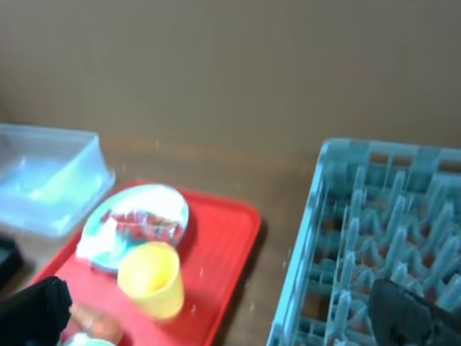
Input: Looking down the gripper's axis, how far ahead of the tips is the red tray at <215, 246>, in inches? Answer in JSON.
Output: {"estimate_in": 13.5}
